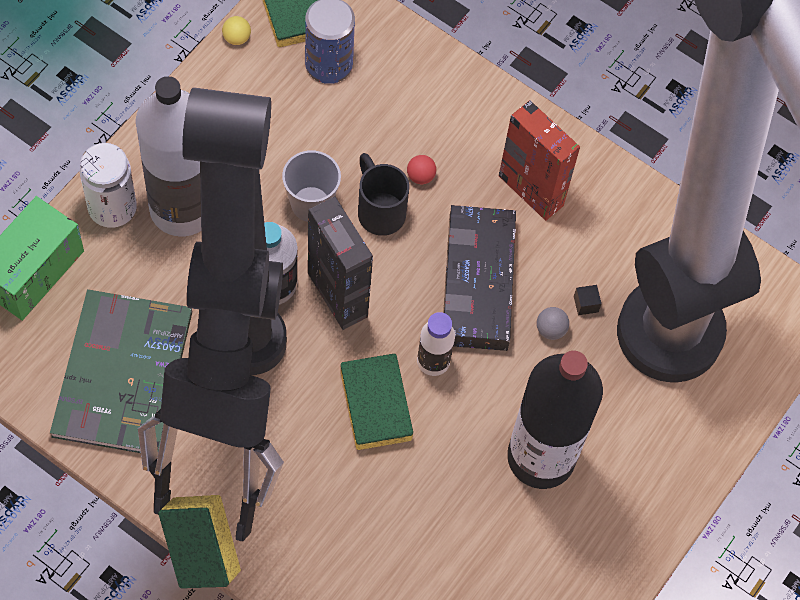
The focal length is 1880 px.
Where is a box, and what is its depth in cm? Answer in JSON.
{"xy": [538, 160], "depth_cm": 242.9}
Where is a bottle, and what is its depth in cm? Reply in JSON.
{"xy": [436, 345], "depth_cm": 234.9}
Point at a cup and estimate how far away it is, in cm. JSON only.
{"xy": [310, 180], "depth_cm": 251.9}
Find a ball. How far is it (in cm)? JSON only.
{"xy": [421, 169], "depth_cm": 251.3}
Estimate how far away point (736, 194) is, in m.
2.092
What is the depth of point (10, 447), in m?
3.275
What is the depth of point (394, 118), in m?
2.586
